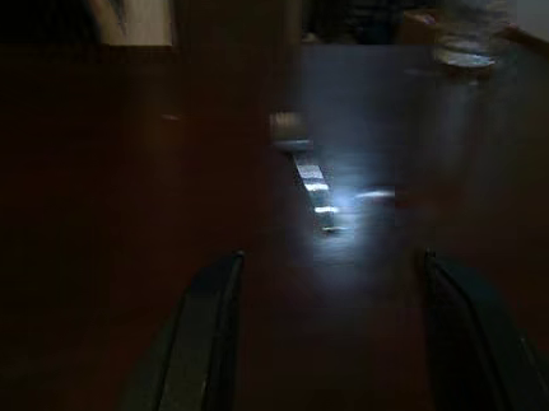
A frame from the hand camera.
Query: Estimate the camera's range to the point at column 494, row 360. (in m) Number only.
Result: 0.075
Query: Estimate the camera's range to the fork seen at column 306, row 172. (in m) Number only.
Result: 0.405
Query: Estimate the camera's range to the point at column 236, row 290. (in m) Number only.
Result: 0.095
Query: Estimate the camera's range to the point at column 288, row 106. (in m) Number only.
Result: 0.524
